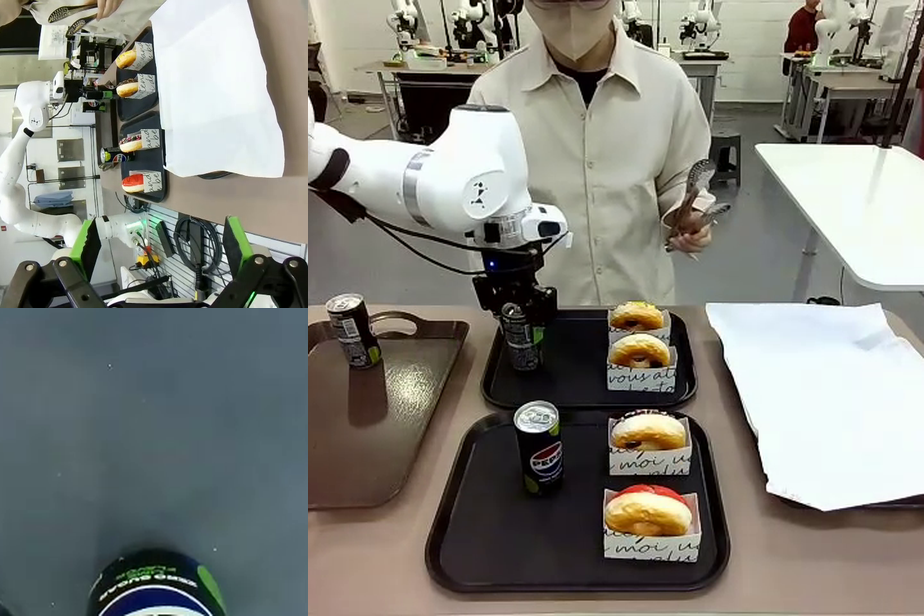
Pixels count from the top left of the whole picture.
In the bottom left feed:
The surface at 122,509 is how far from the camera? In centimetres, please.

Depth: 19.4 centimetres.

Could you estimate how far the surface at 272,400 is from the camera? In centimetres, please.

I'd estimate 18.9 centimetres.

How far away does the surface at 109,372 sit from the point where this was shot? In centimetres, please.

I'd say 18.4 centimetres.

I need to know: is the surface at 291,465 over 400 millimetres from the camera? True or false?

false

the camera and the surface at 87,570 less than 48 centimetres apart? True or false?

true

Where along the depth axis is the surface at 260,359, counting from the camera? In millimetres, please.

Depth: 186 millimetres.

